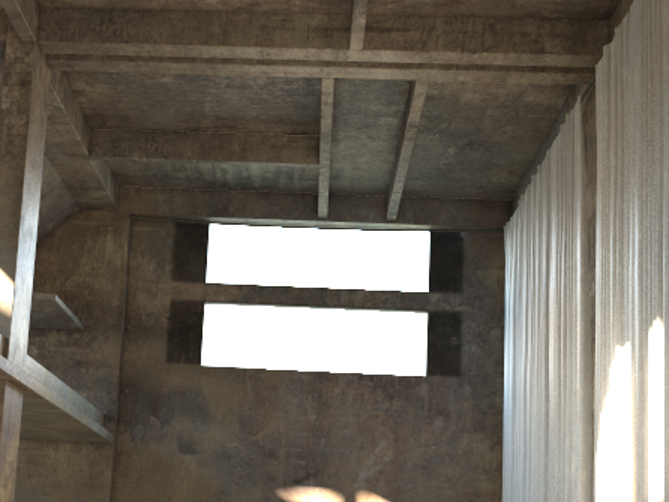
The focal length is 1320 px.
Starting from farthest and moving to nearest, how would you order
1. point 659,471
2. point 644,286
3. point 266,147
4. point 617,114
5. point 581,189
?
point 266,147, point 581,189, point 617,114, point 644,286, point 659,471

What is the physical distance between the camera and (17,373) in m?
17.8

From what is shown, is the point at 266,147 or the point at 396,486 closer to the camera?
the point at 266,147

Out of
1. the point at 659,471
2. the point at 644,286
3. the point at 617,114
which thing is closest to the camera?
the point at 659,471

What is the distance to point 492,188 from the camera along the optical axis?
2727 centimetres

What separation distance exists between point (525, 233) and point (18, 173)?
10004mm

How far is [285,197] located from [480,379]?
5.56 metres

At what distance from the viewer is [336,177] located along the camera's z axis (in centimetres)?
2690

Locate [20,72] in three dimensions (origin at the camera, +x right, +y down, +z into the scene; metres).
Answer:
(-4.55, -2.59, 18.87)

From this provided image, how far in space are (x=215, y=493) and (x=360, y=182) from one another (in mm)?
7049

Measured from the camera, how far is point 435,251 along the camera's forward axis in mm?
28125

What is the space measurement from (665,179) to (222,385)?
1425 cm

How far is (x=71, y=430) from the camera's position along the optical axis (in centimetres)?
2443

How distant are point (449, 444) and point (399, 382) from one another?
63.1 inches

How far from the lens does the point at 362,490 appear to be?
26.9 meters

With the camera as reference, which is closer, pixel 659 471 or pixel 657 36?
pixel 659 471

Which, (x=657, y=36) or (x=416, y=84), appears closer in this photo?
(x=657, y=36)

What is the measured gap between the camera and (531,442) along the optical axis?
74.6ft

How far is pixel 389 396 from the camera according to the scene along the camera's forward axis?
1078 inches

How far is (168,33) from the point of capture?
1905 cm

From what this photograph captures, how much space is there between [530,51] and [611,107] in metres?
1.68

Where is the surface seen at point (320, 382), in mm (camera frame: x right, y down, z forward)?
(-307, 2749, 27408)

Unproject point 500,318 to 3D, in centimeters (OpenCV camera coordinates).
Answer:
(340, 142, 2780)
